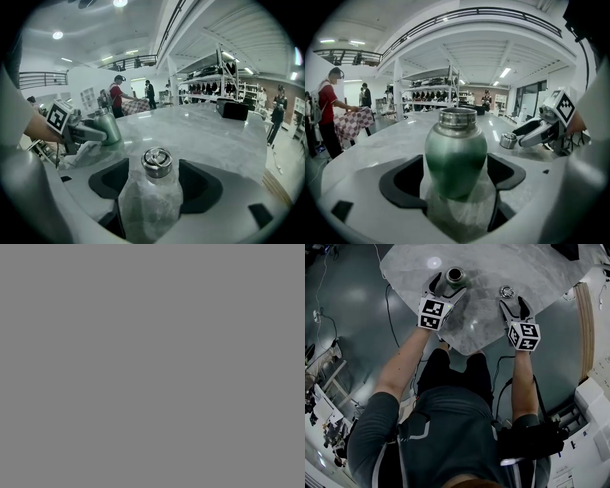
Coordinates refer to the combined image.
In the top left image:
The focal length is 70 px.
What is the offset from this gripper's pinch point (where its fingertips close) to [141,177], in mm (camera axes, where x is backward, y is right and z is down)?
(-5, -13, 42)

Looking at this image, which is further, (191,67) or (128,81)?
(128,81)

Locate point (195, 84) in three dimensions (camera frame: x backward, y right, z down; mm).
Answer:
(-2185, 1556, -1451)

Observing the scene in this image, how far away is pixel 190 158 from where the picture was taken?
13.3 centimetres

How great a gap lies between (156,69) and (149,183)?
5690 millimetres

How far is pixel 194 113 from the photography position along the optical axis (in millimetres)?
410

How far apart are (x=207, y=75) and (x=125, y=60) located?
5422 mm

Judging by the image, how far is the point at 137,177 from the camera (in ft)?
0.372

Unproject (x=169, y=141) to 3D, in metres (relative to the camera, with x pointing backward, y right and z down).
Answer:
(-0.198, 0.046, 0.048)

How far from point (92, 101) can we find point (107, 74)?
5.361 feet

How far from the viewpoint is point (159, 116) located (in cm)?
43.3

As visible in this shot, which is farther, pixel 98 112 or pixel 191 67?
pixel 191 67

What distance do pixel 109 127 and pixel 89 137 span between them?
2.69 inches

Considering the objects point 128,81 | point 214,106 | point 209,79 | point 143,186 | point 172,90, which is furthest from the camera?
point 128,81

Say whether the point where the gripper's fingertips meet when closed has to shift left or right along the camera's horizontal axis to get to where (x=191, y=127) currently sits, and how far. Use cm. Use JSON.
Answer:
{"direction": "right", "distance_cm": 15.4}

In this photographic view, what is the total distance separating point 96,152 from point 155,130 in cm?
21.4

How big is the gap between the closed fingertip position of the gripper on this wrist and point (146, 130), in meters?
0.183

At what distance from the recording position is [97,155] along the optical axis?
0.567 ft

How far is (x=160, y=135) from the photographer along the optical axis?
0.778 ft

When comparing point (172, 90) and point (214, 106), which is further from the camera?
point (172, 90)

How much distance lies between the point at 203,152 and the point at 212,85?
2257mm

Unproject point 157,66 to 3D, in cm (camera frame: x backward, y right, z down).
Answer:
(-394.9, 31.9, -375.7)

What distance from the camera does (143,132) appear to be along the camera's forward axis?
27.1 centimetres

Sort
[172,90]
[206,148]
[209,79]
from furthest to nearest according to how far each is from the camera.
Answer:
[172,90], [209,79], [206,148]

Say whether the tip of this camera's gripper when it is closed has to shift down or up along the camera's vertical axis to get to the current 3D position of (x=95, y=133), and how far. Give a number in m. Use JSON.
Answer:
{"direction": "up", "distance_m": 0.029}

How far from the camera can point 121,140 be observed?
237 millimetres

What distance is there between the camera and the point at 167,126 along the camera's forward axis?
289 mm
